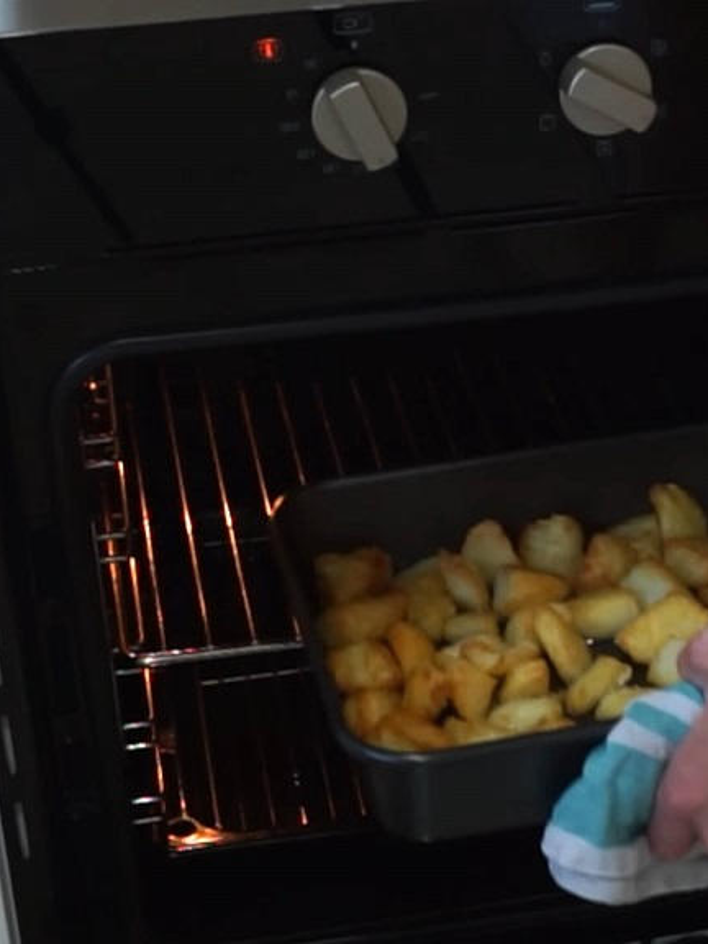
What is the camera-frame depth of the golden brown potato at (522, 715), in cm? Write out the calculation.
Opposite edges: (486, 722), (563, 708)
Actual span across the view ≈ 4.3 cm
Span in pixels = √((563 - 486)² + (722 - 708)²) = 78 px
Focal length ≈ 2120 px
Depth = focal length · actual span / span in pixels = 2120 · 4.3 / 78 = 116.9 cm
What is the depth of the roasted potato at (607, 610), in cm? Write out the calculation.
Opposite edges: (572, 624), (638, 601)
Actual span across the view ≈ 4.0 cm
Span in pixels = √((638 - 572)² + (624 - 601)²) = 70 px
Depth = focal length · actual span / span in pixels = 2120 · 4.0 / 70 = 121.1 cm
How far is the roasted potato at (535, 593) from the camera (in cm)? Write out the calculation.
Opposite edges: (492, 605), (568, 584)
Actual span across the view ≈ 4.5 cm
Span in pixels = √((568 - 492)² + (605 - 584)²) = 79 px
Depth = focal length · actual span / span in pixels = 2120 · 4.5 / 79 = 120.8 cm
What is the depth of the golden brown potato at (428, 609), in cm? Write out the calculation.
Opposite edges: (409, 586), (443, 639)
Actual span across the view ≈ 3.6 cm
Span in pixels = √((443 - 409)² + (639 - 586)²) = 63 px
Depth = focal length · actual span / span in pixels = 2120 · 3.6 / 63 = 121.1 cm
